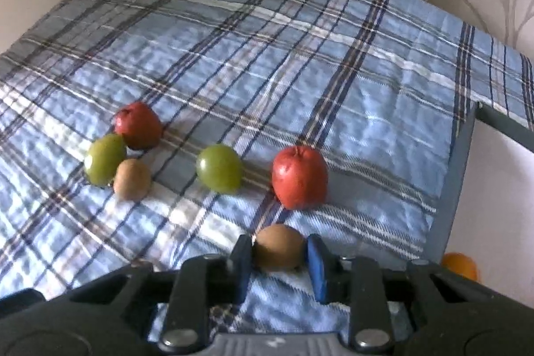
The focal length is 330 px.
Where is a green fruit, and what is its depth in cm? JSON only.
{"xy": [219, 168], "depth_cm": 17.8}
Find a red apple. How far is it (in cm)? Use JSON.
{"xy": [300, 177], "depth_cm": 16.6}
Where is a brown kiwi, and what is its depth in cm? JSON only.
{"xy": [279, 252], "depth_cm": 13.5}
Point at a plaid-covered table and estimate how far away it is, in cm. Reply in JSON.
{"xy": [316, 69], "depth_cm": 26.3}
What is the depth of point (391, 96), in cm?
24.9
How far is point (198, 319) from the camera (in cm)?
6.3
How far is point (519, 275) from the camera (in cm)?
15.6
